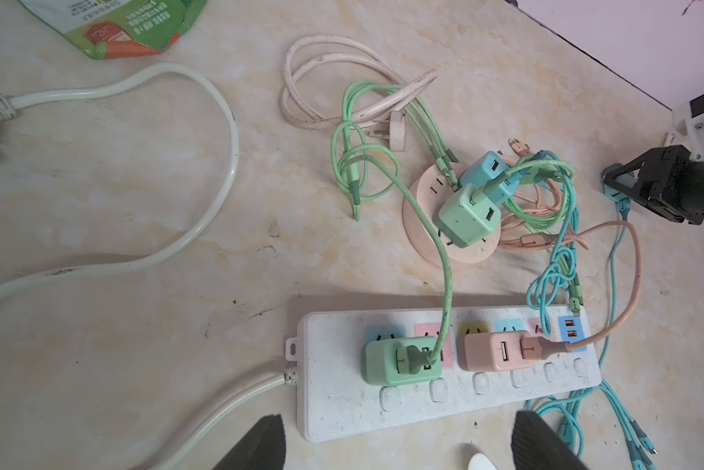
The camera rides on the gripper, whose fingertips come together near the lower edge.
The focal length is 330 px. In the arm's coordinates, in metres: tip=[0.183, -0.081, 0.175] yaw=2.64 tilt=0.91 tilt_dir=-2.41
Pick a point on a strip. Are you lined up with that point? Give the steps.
Strip: pixel (327, 404)
Where the gripper would land if lowered vertically: (306, 408)
Offset right in the image ≈ 0.014 m
Offset up in the image ≈ 0.002 m
Image right, in the arm's axes = (cos(yaw), sin(yaw)) = (cos(2.64), sin(2.64)) = (-0.877, 0.481)
Image up, in the arm's axes = (-sin(yaw), cos(yaw)) = (-0.481, -0.877)
Move = offset right × image right + offset up × image up = 0.014 × (-0.877, 0.481) + 0.002 × (-0.481, -0.877) = (-0.013, 0.005) m
New position = tip + move = (0.183, -0.081) + (-0.013, 0.005) = (0.170, -0.076) m
Length of the move = √((-0.013)² + 0.005²) = 0.014 m
Lined up (within 0.02 m)? 0.014 < 0.02, so yes
